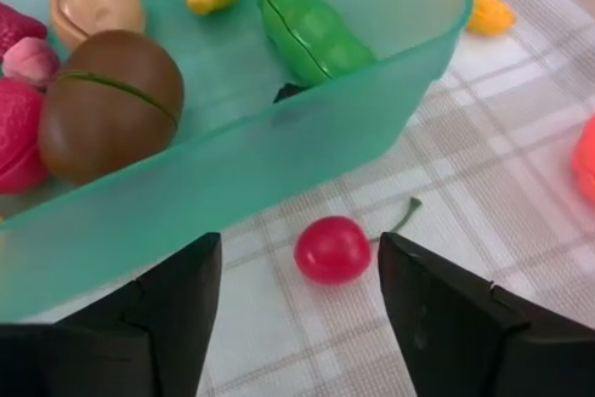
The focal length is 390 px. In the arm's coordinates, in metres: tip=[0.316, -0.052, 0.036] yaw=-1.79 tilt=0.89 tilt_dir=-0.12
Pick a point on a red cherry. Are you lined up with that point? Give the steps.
Red cherry: at (333, 249)
Spot straight below the gripper: (308, 281)
Error right in the picture ≈ 0.008 m
Error up in the picture ≈ 0.009 m
Picture right, in the arm's axes = (cos(yaw), sin(yaw)) = (cos(-1.79), sin(-1.79)) = (-0.217, -0.976)
Picture up, in the arm's axes = (-sin(yaw), cos(yaw)) = (0.976, -0.217)
Move = error right · picture right + error up · picture up = 0.008 · (-0.217, -0.976) + 0.009 · (0.976, -0.217) = (0.007, -0.010) m
Goal = tip + move = (0.316, -0.052) + (0.007, -0.010) = (0.323, -0.062) m
Length of the move = √(0.007² + (-0.010)²) = 0.012 m
Lined up (within 0.02 m)? 0.012 < 0.02, so yes
